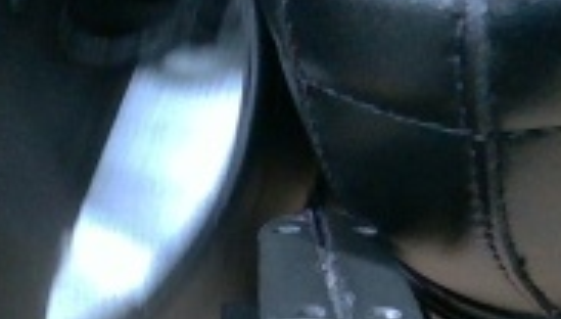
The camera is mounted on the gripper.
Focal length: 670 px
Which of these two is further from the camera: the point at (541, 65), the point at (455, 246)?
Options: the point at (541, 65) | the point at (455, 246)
the point at (455, 246)

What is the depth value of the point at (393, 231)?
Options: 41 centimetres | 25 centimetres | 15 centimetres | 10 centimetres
10 centimetres

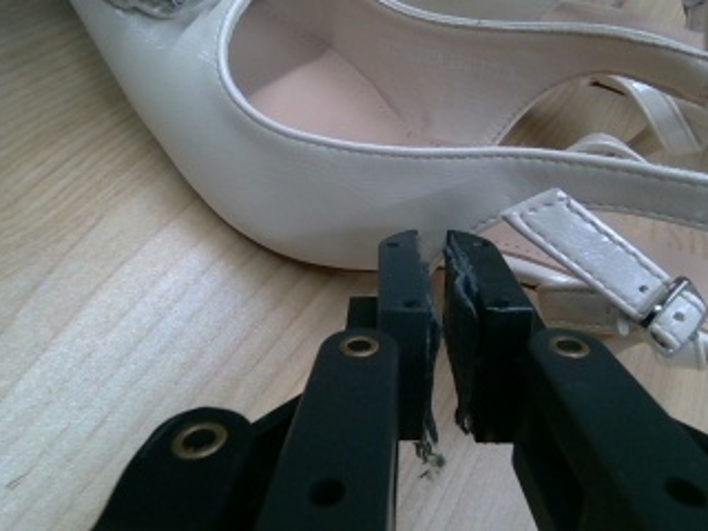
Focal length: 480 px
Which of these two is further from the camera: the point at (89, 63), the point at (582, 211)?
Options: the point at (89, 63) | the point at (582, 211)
the point at (89, 63)

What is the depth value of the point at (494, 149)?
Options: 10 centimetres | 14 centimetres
10 centimetres

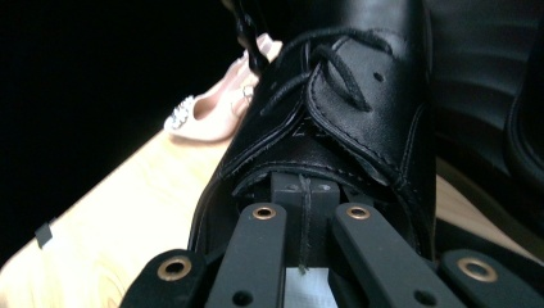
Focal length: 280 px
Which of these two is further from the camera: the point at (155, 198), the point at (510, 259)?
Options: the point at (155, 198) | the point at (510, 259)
the point at (155, 198)

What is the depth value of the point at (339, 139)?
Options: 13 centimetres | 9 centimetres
9 centimetres

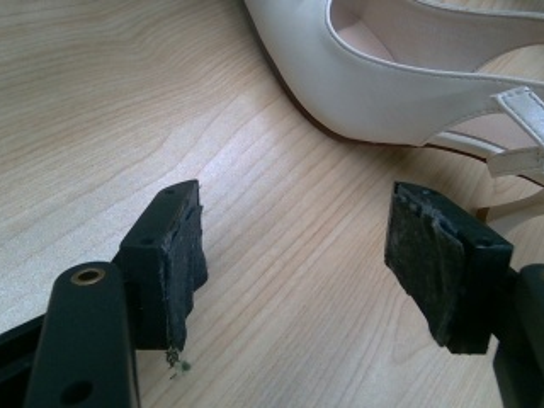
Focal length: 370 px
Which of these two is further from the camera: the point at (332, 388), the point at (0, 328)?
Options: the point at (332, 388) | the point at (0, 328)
the point at (332, 388)

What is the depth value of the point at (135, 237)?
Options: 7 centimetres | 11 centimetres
7 centimetres

